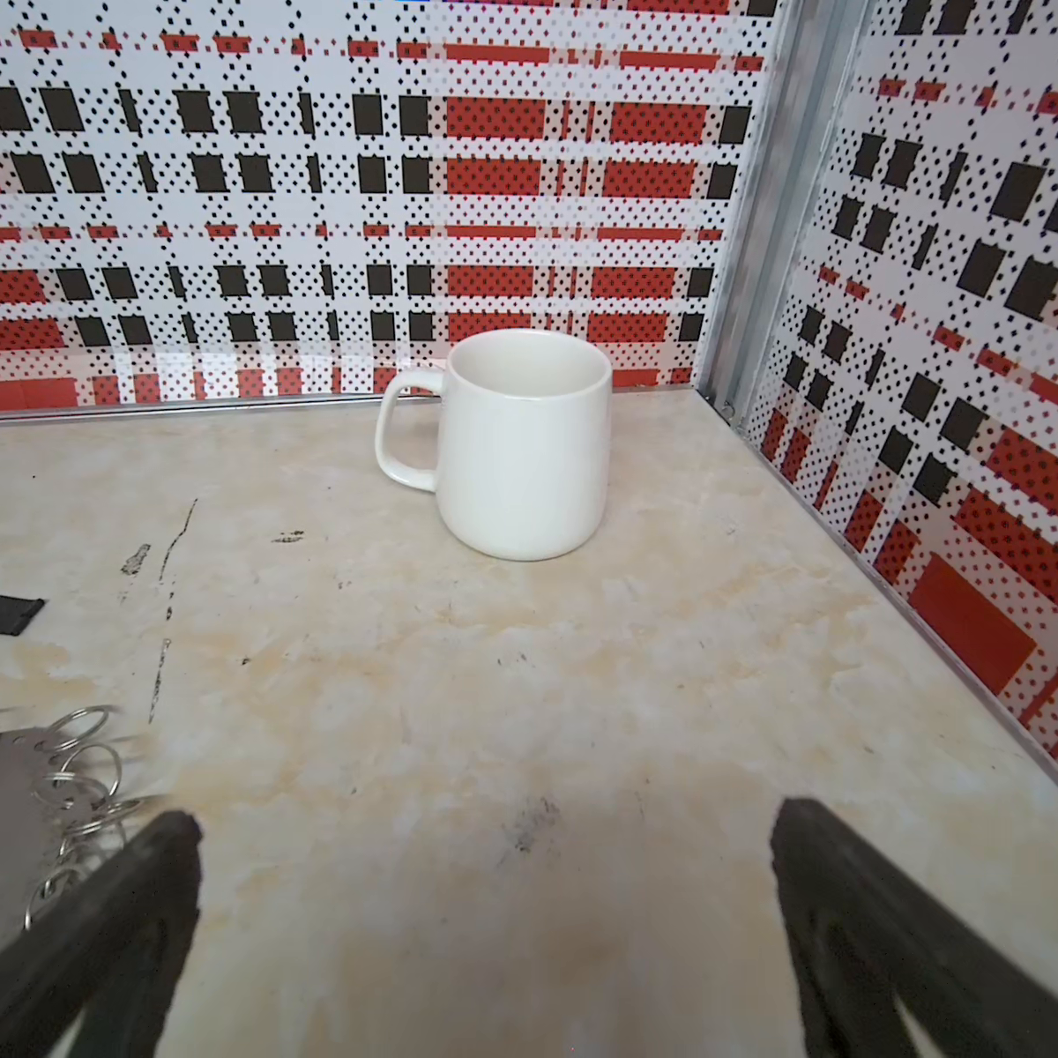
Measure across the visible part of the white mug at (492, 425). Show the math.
Real size ≈ 11.1 cm
Opposite edges: (488, 556), (495, 330)
Size in the image = sqrt((495 - 488)^2 + (556 - 330)^2) = 226 px
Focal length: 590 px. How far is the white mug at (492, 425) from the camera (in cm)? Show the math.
Distance from the camera = focal length * real size / size in the image = 590 * 11.1 / 226 = 29.0 cm
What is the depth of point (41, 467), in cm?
36.5
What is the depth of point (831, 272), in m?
0.406
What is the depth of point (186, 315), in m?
0.453
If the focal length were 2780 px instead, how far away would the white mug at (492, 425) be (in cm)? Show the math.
Distance from the camera = focal length * real size / size in the image = 2780 * 11.1 / 226 = 136.5 cm
